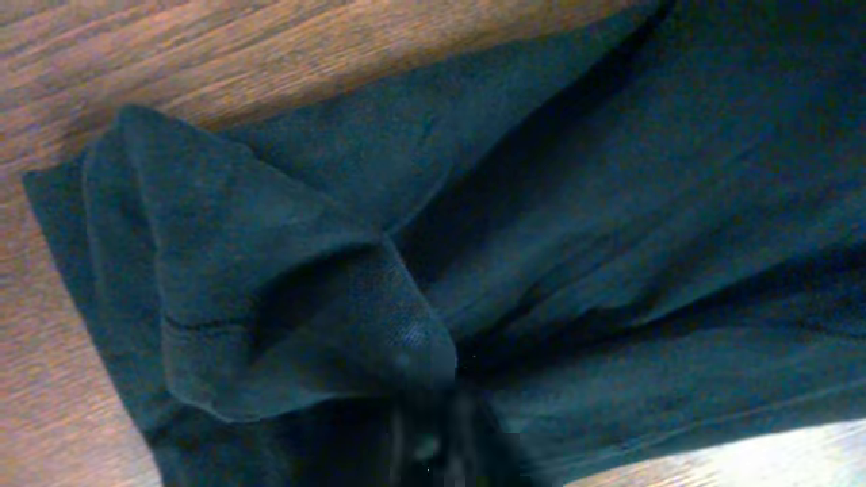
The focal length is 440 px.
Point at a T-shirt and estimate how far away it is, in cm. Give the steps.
Position in the image: (548, 223)
Endpoints: (439, 64), (511, 433)
Apparent span = sqrt((511 - 439)^2 + (433 - 64)^2) = 376 px
Physical span ≈ 11.3 cm
Distance = focal length * physical span / apparent span = 440 * 11.3 / 376 = 13.2 cm
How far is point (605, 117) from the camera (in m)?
0.122
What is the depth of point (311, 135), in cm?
12.0
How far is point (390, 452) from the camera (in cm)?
6.5
